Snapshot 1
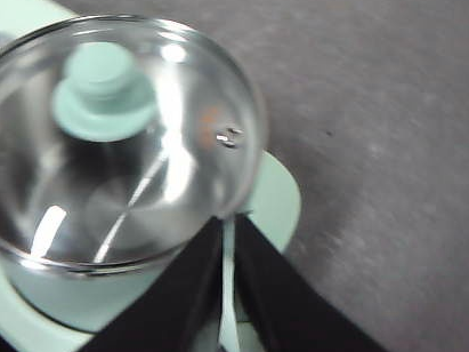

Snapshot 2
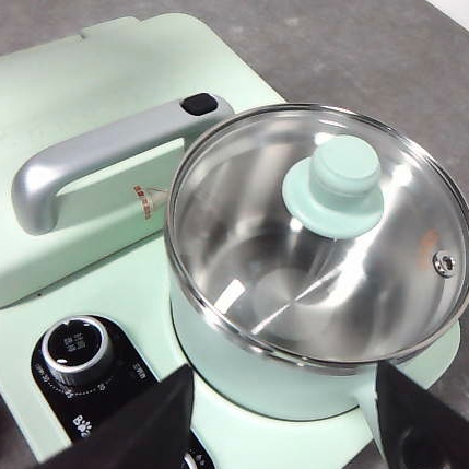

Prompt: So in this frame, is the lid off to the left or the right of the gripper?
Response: right

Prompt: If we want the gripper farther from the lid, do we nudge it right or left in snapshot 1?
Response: right

